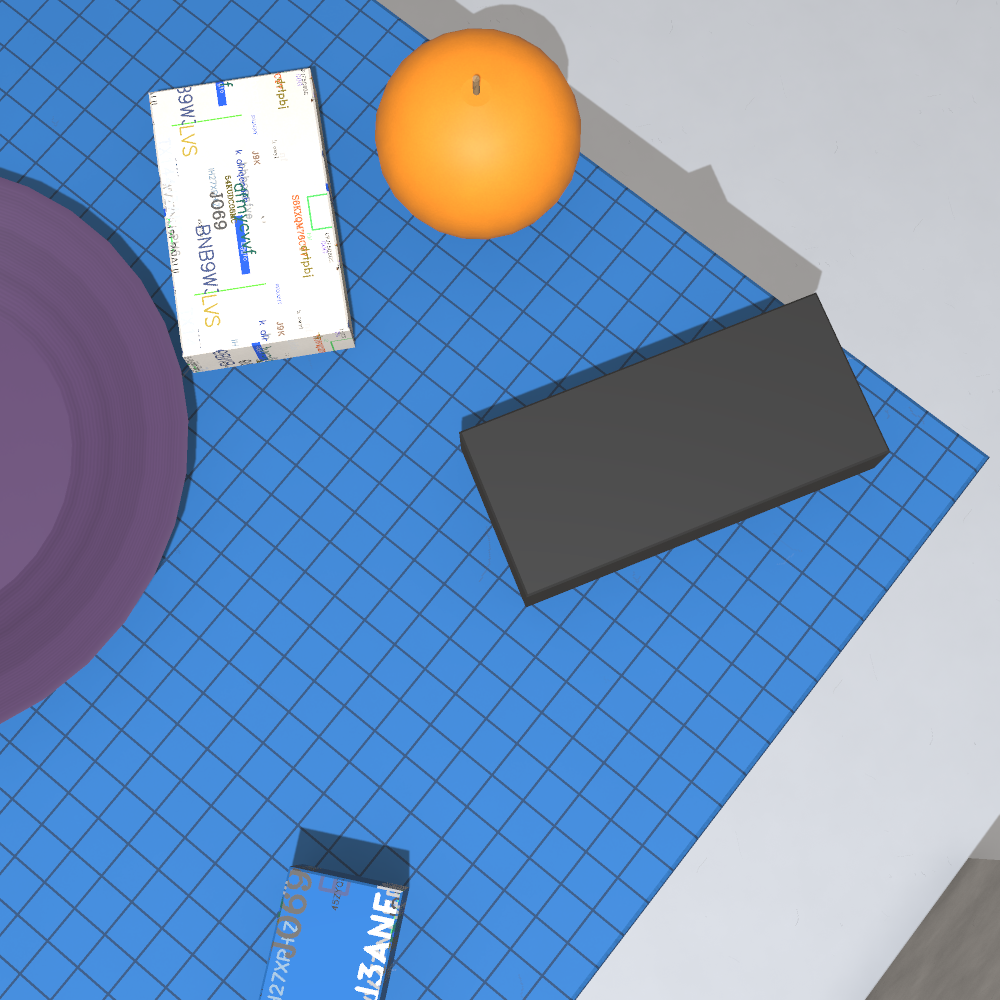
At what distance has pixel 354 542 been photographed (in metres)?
0.601

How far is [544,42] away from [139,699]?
111.7cm

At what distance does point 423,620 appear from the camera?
59.4 cm

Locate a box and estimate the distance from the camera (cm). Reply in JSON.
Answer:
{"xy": [250, 221], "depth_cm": 60.2}

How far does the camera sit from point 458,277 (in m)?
0.622

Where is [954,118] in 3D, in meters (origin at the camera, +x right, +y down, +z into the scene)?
(0.441, -0.370, 1.541)

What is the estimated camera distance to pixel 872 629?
1441mm

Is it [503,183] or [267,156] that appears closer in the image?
[503,183]

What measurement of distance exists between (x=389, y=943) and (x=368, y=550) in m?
0.146

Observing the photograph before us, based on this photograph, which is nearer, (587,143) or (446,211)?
(446,211)

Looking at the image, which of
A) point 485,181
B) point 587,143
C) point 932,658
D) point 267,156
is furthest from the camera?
point 587,143

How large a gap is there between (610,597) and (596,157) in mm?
1010

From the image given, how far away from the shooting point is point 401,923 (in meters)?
0.570

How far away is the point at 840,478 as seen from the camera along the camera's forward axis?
1.952ft

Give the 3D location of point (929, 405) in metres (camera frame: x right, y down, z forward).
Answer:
(0.401, -0.088, 1.483)

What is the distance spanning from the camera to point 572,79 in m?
1.552

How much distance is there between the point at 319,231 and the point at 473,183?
0.228ft

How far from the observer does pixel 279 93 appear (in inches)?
24.13
